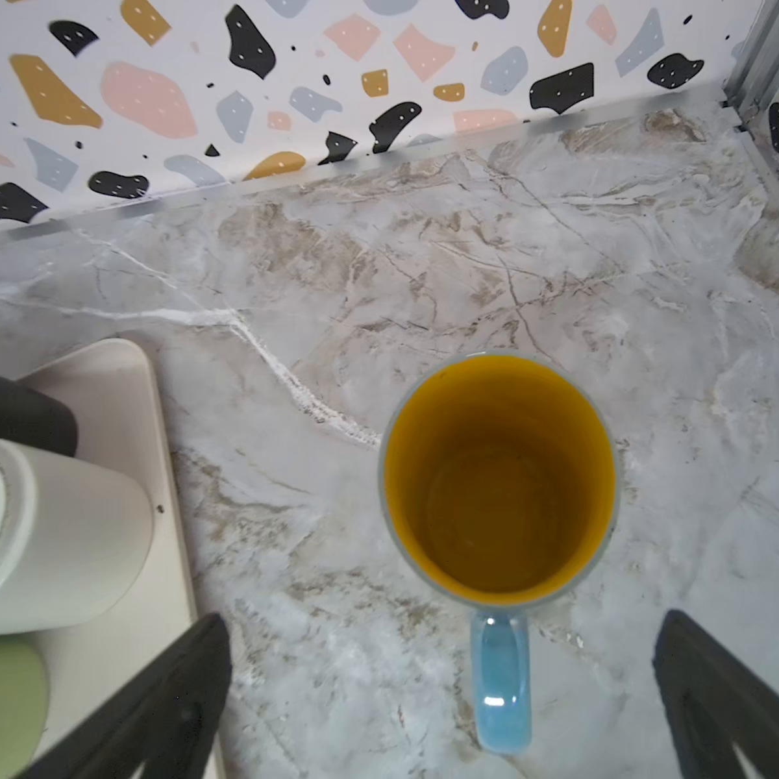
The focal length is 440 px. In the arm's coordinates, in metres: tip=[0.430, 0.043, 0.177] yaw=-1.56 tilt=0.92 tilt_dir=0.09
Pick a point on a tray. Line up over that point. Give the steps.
Tray: at (100, 380)
Going straight down, the gripper lands at: (463, 629)
Gap right in the picture ≈ -0.262 m
Gap up in the picture ≈ 0.143 m
Picture right, in the arm's axes = (cos(yaw), sin(yaw)) = (cos(-1.56), sin(-1.56)) = (0.011, -1.000)
Picture up, in the arm's axes = (-sin(yaw), cos(yaw)) = (1.000, 0.011)
Move = gap right × picture right + gap up × picture up = -0.262 × (0.011, -1.000) + 0.143 × (1.000, 0.011) = (0.140, 0.264) m
Target = tip + move = (0.430, 0.043) + (0.140, 0.264) = (0.570, 0.307) m
Distance to move = √(0.140² + 0.264²) = 0.299 m
Lined up before the move (within 0.02 m)? 0.299 ≥ 0.02, so no
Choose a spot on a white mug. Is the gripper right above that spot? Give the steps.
White mug: at (6, 542)
Going straight down, the gripper lands at: (463, 629)
Gap right in the picture ≈ -0.199 m
Gap up in the picture ≈ 0.029 m
Picture right, in the arm's axes = (cos(yaw), sin(yaw)) = (cos(-1.56), sin(-1.56)) = (0.011, -1.000)
Picture up, in the arm's axes = (-sin(yaw), cos(yaw)) = (1.000, 0.011)
Move = gap right × picture right + gap up × picture up = -0.199 × (0.011, -1.000) + 0.029 × (1.000, 0.011) = (0.027, 0.199) m
Target = tip + move = (0.430, 0.043) + (0.027, 0.199) = (0.457, 0.242) m
Distance to move = √(0.027² + 0.199²) = 0.201 m
Lined up (within 0.02 m)? 0.201 ≥ 0.02, so no
